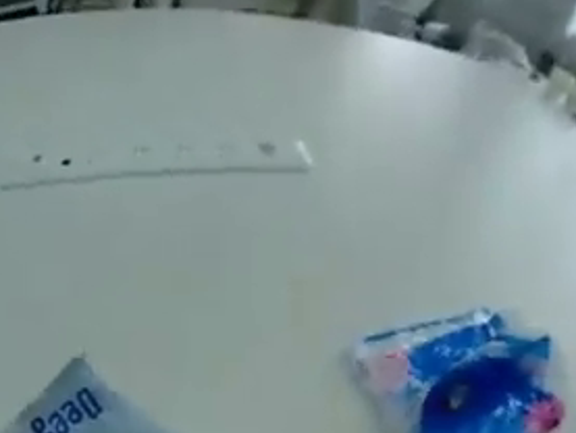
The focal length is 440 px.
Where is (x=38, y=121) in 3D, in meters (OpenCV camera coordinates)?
(-0.274, -0.115, 0.421)

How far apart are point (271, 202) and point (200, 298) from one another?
12.1 centimetres

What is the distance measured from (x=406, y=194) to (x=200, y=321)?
0.26m

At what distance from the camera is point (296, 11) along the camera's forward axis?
3.73 metres

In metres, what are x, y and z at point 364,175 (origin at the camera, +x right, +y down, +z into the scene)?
(0.076, -0.042, 0.441)

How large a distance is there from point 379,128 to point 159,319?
383 millimetres

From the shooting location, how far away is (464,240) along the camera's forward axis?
1.295 ft

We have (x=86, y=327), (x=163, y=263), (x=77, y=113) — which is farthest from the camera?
(x=77, y=113)

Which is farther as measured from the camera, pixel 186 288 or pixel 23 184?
pixel 23 184

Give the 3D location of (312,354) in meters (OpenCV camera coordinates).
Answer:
(0.015, 0.085, 0.264)

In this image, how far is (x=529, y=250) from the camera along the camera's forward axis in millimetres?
410

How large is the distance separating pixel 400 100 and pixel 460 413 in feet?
1.67

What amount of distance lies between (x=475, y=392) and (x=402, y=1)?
3248 mm

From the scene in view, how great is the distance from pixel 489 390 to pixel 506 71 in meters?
1.13

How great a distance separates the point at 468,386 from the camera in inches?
9.46

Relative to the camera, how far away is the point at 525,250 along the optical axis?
1.337 feet

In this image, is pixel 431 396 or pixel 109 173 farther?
pixel 109 173

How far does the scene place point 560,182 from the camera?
58.4cm

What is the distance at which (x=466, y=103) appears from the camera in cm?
73.7

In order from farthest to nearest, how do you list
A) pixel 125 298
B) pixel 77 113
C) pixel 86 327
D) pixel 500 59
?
pixel 500 59
pixel 77 113
pixel 125 298
pixel 86 327

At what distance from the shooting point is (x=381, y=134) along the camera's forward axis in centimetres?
52.9

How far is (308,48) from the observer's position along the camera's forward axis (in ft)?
2.46

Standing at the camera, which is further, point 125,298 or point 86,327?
point 125,298
